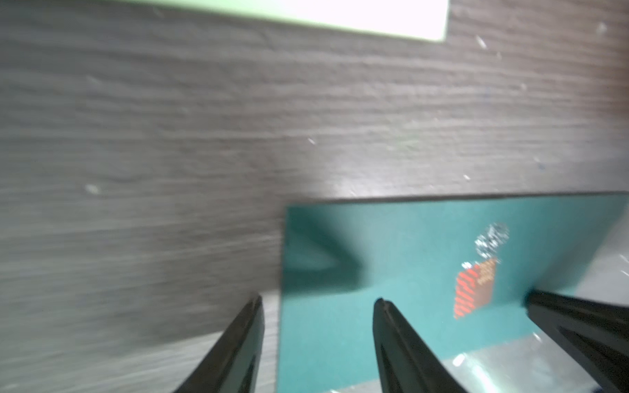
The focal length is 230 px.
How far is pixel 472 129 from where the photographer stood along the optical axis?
0.09 metres

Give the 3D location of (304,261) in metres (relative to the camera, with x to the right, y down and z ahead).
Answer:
(-0.004, 0.024, 0.093)

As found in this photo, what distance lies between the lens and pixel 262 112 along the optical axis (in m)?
0.07

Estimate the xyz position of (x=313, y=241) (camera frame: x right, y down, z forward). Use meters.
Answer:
(0.000, 0.016, 0.091)

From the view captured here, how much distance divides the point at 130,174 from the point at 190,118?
0.89 inches

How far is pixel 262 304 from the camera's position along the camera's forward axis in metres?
0.10

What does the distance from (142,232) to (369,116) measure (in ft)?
0.26

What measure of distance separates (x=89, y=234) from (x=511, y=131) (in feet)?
0.52

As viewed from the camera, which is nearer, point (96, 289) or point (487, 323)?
point (96, 289)

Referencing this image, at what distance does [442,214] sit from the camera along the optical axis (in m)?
0.11

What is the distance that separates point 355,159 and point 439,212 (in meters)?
0.05

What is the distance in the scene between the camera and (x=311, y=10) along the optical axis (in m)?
0.06

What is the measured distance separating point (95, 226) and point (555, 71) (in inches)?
6.84

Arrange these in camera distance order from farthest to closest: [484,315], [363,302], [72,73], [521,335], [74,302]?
[521,335] > [484,315] > [363,302] > [74,302] > [72,73]

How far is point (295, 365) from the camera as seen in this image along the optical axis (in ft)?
0.38

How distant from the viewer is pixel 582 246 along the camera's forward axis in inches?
6.04

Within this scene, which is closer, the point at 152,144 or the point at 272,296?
the point at 152,144

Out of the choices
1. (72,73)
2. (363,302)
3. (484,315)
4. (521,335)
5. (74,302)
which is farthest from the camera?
(521,335)

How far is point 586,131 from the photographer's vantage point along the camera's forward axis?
4.47 inches

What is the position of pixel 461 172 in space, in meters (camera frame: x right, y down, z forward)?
(0.063, -0.010, 0.100)

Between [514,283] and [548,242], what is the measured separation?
30mm

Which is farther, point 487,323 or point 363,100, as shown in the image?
point 487,323

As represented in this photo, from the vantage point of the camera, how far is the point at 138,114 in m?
0.06
